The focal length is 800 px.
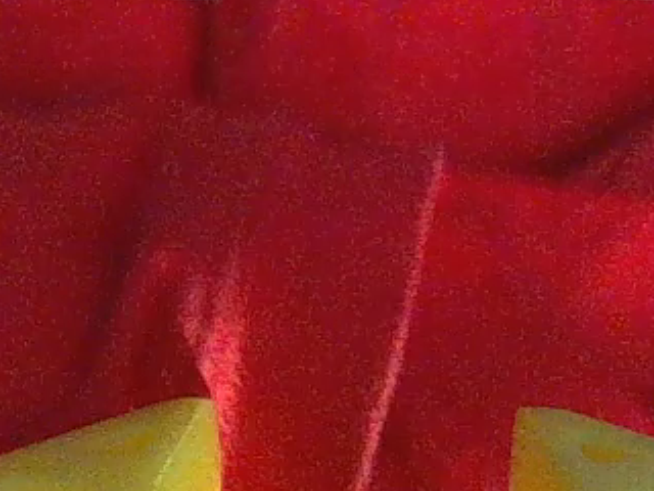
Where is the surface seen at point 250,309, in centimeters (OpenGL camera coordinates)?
(-0.9, -0.8, -10.1)

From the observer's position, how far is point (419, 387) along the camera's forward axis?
0.361 feet

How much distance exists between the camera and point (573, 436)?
0.270 feet

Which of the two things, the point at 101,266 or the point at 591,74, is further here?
the point at 591,74

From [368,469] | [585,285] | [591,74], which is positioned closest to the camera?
[368,469]

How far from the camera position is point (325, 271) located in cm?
9.9

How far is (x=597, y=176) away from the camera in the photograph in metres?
0.142

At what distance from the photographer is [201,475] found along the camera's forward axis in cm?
8.9

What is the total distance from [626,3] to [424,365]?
0.097 meters

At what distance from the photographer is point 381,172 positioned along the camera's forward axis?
10.1cm

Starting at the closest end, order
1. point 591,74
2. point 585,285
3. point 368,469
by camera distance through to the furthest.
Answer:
point 368,469 → point 585,285 → point 591,74

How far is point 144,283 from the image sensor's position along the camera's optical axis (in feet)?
0.333

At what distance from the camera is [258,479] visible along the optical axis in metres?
0.103

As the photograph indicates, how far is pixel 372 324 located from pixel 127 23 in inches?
2.26

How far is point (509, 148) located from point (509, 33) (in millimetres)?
21

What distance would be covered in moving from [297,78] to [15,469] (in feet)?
0.221

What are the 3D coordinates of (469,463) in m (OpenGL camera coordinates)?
(0.019, -0.028, -0.107)

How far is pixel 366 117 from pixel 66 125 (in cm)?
4.6

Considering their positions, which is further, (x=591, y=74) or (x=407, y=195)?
(x=591, y=74)

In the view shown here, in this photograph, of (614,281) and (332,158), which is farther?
(614,281)

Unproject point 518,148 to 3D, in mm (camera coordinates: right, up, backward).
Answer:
(35, 18, -144)

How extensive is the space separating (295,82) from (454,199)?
0.098 feet

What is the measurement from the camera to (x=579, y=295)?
121mm
